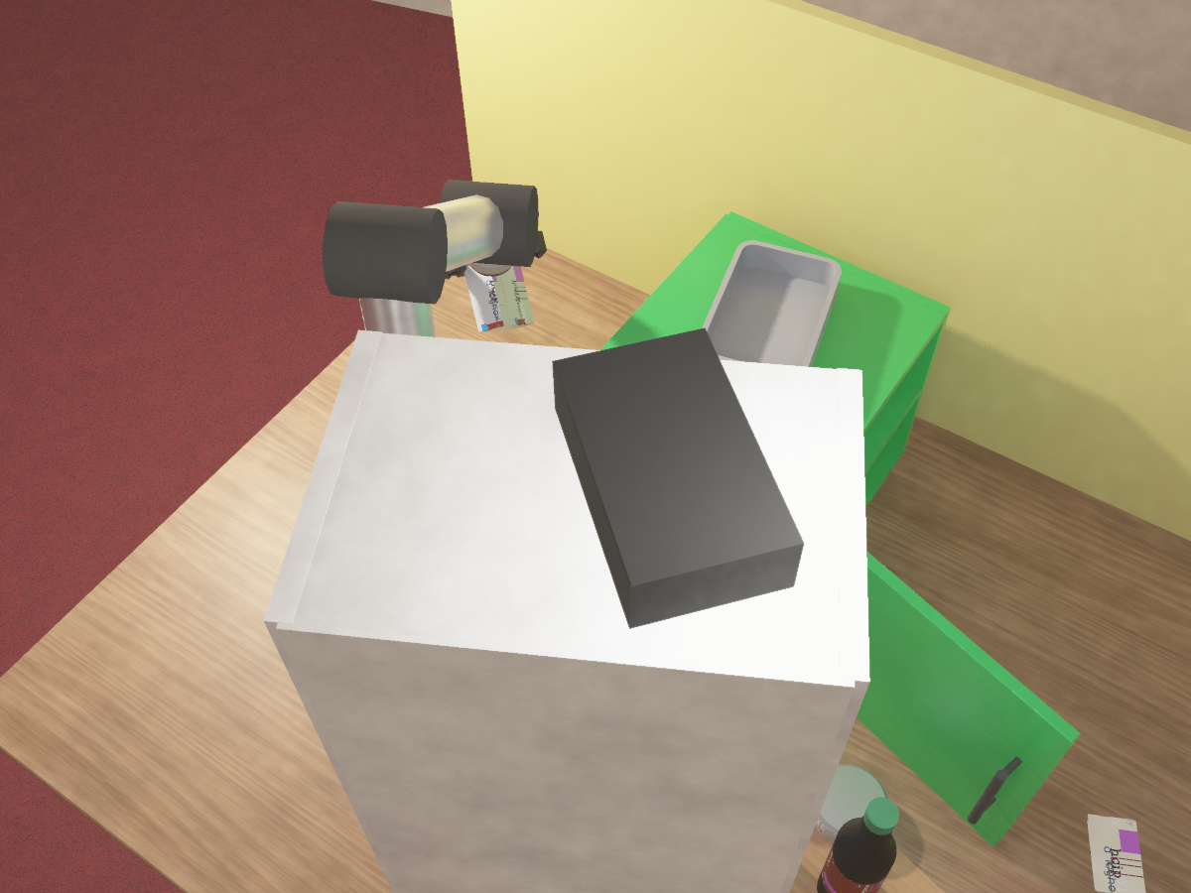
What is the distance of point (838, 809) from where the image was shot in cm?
130.9

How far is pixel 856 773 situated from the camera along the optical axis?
1.333 meters

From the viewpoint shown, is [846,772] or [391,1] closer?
[846,772]

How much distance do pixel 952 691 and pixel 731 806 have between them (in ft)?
1.749

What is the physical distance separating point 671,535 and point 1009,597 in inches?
40.75

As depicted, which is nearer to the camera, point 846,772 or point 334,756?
point 334,756

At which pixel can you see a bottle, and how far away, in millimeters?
(861,851), 1147 millimeters

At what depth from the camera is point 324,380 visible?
1.744m

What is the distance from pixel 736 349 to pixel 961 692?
1.492ft

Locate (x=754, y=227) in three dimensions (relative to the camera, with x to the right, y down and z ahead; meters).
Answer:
(0.203, -0.279, 1.513)

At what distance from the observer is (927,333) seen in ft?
4.590

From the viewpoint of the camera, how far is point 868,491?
1.594 metres

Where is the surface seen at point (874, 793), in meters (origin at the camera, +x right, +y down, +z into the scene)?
(0.311, 0.386, 1.319)

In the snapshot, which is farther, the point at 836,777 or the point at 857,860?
the point at 836,777

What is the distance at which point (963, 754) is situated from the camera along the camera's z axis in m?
1.257

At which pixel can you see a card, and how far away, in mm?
(1115, 854), 1309 mm

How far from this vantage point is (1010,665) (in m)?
1.451

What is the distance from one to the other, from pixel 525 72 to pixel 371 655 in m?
1.204

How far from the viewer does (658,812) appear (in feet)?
2.535
